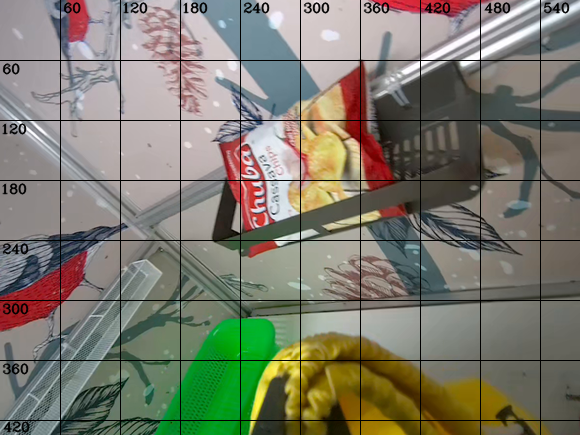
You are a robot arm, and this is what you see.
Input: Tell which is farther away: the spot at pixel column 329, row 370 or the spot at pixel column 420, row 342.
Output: The spot at pixel column 420, row 342
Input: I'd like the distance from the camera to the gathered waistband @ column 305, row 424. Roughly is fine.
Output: 7 centimetres
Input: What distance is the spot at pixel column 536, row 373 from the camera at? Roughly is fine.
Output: 47 centimetres
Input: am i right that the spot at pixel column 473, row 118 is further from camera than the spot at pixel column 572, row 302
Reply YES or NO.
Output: NO
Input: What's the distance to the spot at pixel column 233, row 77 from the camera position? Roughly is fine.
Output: 52 centimetres
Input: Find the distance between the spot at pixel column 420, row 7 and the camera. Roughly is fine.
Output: 37 centimetres
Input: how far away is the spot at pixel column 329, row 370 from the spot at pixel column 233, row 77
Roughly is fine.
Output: 51 centimetres
